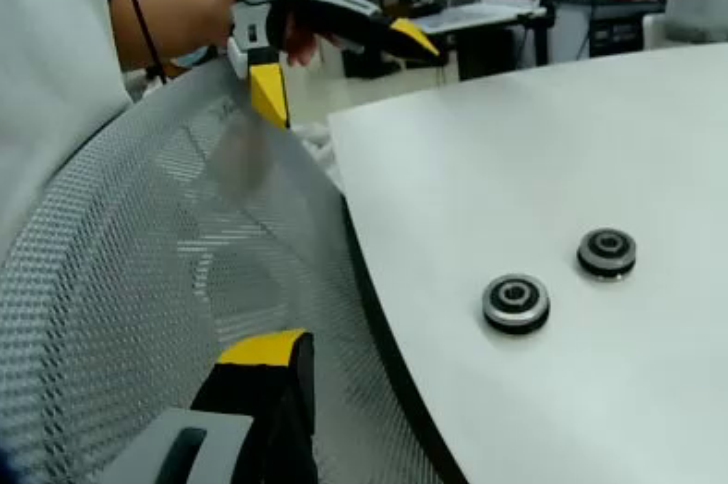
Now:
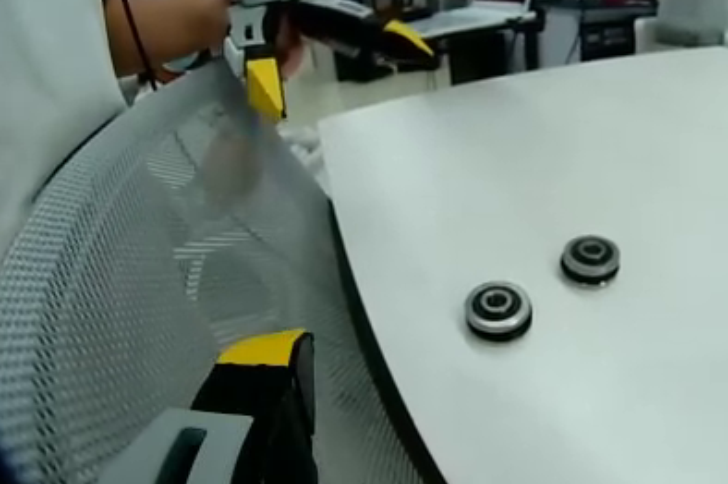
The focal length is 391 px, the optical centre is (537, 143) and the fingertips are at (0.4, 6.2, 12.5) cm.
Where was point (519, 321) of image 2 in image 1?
[536, 314]
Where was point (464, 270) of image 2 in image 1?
[479, 264]
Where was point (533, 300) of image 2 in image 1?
[550, 293]
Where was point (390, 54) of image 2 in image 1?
[396, 53]
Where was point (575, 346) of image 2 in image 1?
[591, 342]
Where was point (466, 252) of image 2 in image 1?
[478, 246]
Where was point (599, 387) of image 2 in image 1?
[616, 380]
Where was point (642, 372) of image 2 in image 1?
[657, 365]
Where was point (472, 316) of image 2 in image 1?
[489, 309]
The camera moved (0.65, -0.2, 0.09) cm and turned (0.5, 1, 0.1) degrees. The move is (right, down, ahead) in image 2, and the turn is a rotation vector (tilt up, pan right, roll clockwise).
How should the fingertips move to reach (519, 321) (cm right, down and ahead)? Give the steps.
Same point in image 1: (536, 314)
Lens distortion: too large to triangulate
Depth ≈ 21.9 cm
Right of the camera ≈ -1.1 cm
Down from the camera ≈ 10.8 cm
From the fingertips = (right, down, depth) - fingertips = (-1.1, 10.8, 21.9) - (0.4, 6.2, 12.5) = (-1.5, 4.6, 9.4) cm
Between the fingers? no
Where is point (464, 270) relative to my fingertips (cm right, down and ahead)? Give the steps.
Same point in image 1: (479, 264)
Lens distortion: small
Without the rotation = (479, 264) rotated by (-0.5, -1, -0.1) degrees = (472, 268)
Parallax in x = 472 - 464 = 8 px, too small to triangulate
Depth ≈ 28.1 cm
Right of the camera ≈ -5.5 cm
Down from the camera ≈ 9.6 cm
From the fingertips = (right, down, depth) - fingertips = (-5.5, 9.6, 28.1) - (0.4, 6.2, 12.5) = (-5.9, 3.4, 15.6) cm
Between the fingers? no
